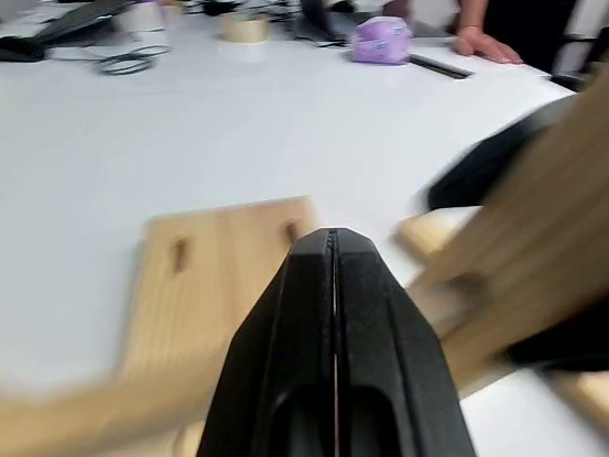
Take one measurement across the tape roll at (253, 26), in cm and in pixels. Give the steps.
Real size ≈ 10.9 cm
Edges: (221, 28), (268, 28)
Apparent size = 268 - 221 = 47 px
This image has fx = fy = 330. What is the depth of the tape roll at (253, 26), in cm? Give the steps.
Depth = focal length * real size / apparent size = 330 * 10.9 / 47 = 76.5 cm
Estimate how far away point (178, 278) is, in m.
0.232
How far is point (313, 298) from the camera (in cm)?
6.6
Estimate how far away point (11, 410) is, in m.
0.097
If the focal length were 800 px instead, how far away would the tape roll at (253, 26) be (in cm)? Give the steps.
Depth = focal length * real size / apparent size = 800 * 10.9 / 47 = 185.5 cm
